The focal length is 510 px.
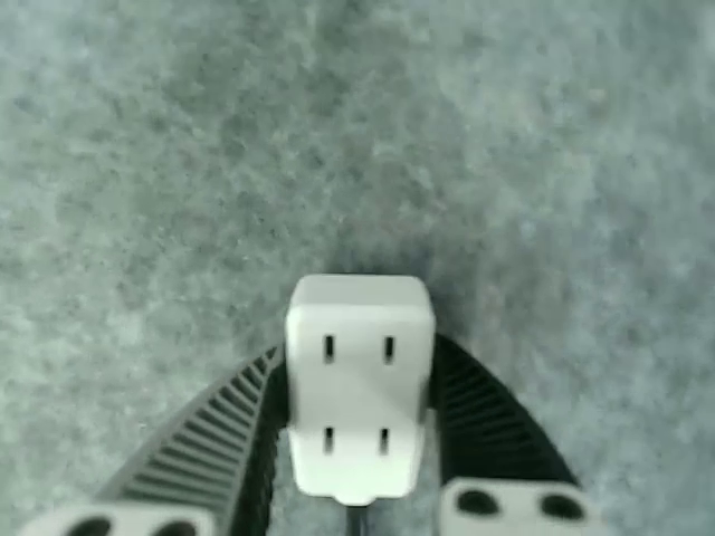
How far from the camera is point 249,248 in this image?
11.0cm

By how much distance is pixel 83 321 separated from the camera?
11.4cm

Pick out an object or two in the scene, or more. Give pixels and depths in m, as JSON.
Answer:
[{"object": "white outlet socket", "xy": [360, 403], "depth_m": 0.099}]

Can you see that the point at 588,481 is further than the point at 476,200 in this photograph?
Yes

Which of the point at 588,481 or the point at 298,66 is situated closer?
the point at 298,66

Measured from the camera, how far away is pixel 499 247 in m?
0.12

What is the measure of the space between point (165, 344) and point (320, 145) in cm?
5.7

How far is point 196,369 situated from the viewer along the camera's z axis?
11.7cm

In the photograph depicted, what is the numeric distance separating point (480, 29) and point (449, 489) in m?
0.09

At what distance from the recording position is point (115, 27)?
101 millimetres

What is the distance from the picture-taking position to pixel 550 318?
0.12m

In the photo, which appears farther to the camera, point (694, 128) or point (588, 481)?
point (588, 481)

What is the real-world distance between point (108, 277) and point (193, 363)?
27 millimetres

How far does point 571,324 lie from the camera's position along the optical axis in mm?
121

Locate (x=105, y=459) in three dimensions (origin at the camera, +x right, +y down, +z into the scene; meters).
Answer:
(-0.058, 0.048, 0.124)

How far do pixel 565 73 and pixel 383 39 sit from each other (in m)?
0.04

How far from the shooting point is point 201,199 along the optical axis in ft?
0.35

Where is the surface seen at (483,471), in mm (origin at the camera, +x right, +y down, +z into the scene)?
(21, 33, 79)
